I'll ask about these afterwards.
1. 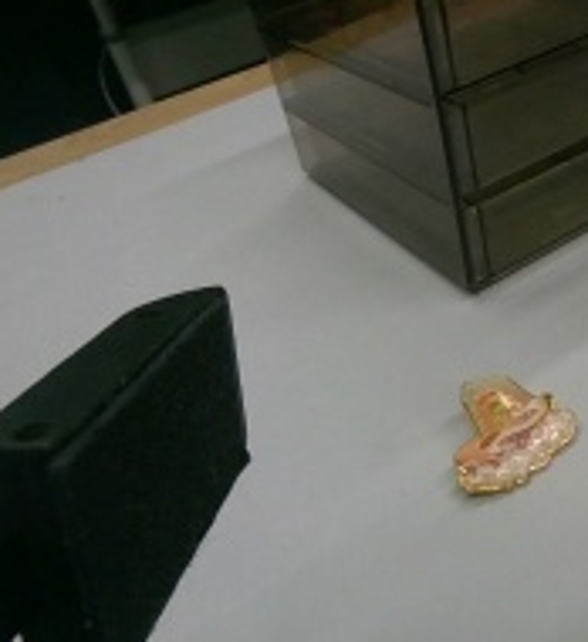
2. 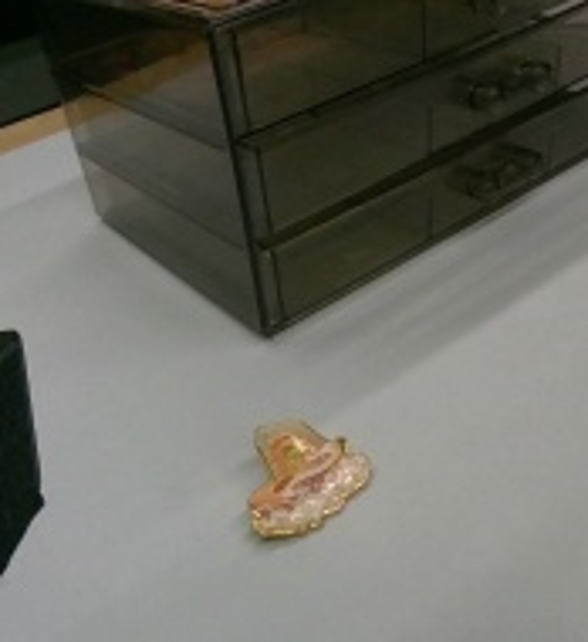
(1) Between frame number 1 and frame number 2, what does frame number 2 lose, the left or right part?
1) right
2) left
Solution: 2) left
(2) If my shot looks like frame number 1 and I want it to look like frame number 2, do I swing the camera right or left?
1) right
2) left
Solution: 1) right
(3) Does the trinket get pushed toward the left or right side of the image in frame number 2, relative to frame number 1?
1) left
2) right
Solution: 1) left
